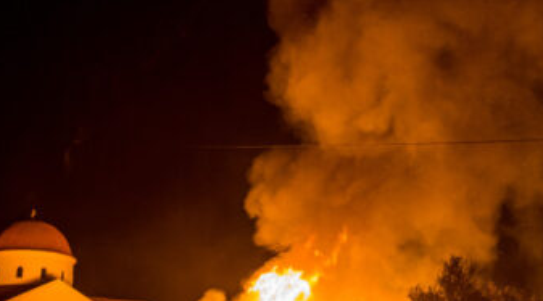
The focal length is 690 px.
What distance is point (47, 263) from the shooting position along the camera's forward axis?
231 ft

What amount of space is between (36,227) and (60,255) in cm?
411

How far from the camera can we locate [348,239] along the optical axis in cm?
4313

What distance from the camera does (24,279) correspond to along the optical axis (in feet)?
228

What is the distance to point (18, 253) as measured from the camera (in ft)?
230

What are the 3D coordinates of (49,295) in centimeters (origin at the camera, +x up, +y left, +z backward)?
(-1356, 2089, -6569)

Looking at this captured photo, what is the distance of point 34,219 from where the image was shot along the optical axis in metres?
73.8

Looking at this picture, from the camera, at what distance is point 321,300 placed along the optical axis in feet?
136

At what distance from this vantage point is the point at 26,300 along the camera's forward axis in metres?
64.5

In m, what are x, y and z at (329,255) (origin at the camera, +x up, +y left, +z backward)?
(-6.46, -3.62, -43.11)

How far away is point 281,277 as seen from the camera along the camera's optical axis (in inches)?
1709

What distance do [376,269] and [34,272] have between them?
135 feet

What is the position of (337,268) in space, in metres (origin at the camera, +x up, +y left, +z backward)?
(-7.16, -4.06, -42.56)

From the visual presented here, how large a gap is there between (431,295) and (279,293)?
1195 centimetres

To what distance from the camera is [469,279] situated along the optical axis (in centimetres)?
3312
